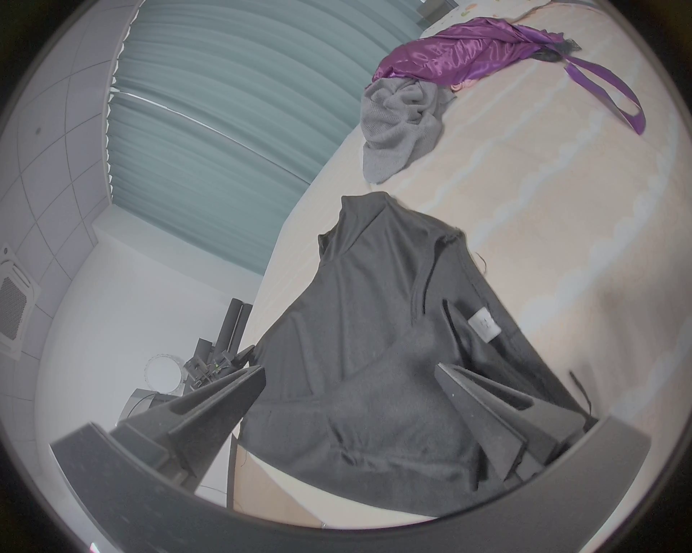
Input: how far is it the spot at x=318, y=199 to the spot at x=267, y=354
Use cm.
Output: The distance is about 56.5cm.
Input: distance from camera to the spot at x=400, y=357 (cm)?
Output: It's 13.9cm away.
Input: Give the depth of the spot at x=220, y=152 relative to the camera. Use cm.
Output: Its depth is about 130.9cm.
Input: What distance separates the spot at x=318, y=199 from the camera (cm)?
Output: That's 68.8cm.
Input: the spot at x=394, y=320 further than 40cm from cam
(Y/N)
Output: N.
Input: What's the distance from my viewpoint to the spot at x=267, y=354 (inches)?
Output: Somewhere near 16.7in.
